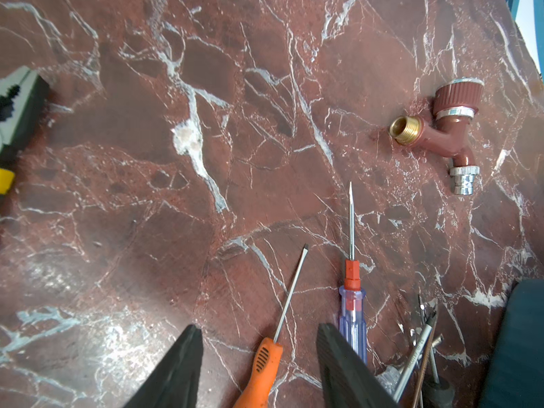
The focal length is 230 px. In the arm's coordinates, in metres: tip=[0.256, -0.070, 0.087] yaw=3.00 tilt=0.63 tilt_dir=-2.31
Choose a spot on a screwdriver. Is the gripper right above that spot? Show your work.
Screwdriver: pixel (258, 390)
Spot straight below the gripper: (218, 281)
Offset right in the image ≈ 0.024 m
Offset up in the image ≈ -0.068 m
Image right, in the arm's axes = (cos(yaw), sin(yaw)) = (cos(3.00), sin(3.00)) = (-0.990, 0.141)
Image up, in the arm's axes = (-sin(yaw), cos(yaw)) = (-0.141, -0.990)
Move = offset right × image right + offset up × image up = 0.024 × (-0.990, 0.141) + (-0.068) × (-0.141, -0.990) = (-0.014, 0.071) m
Target = tip + move = (0.256, -0.070) + (-0.014, 0.071) = (0.242, 0.001) m
Length of the move = √((-0.014)² + 0.071²) = 0.072 m
Lined up (within 0.02 m)? 0.072 ≥ 0.02, so no
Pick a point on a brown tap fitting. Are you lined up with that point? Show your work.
Brown tap fitting: pixel (458, 95)
Spot straight below the gripper: (218, 281)
Offset right in the image ≈ 0.228 m
Offset up in the image ≈ 0.153 m
Image right, in the arm's axes = (cos(yaw), sin(yaw)) = (cos(3.00), sin(3.00)) = (-0.990, 0.141)
Image up, in the arm's axes = (-sin(yaw), cos(yaw)) = (-0.141, -0.990)
Move = offset right × image right + offset up × image up = 0.228 × (-0.990, 0.141) + 0.153 × (-0.141, -0.990) = (-0.247, -0.119) m
Target = tip + move = (0.256, -0.070) + (-0.247, -0.119) = (0.009, -0.189) m
Length of the move = √((-0.247)² + (-0.119)²) = 0.274 m
Lined up (within 0.02 m)? 0.274 ≥ 0.02, so no
